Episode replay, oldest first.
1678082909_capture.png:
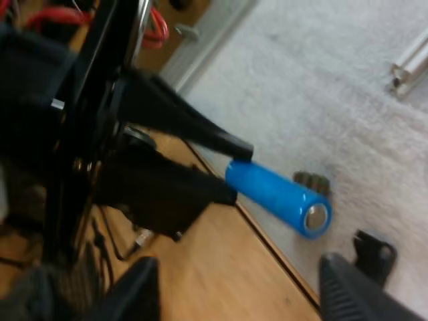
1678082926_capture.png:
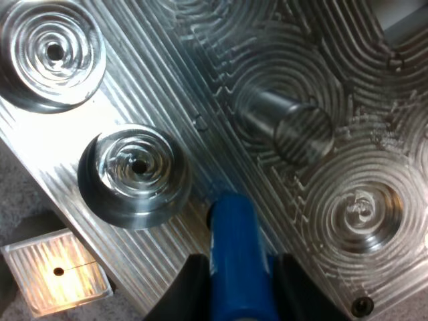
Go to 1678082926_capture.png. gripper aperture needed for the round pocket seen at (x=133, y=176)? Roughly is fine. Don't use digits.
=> forty-one millimetres
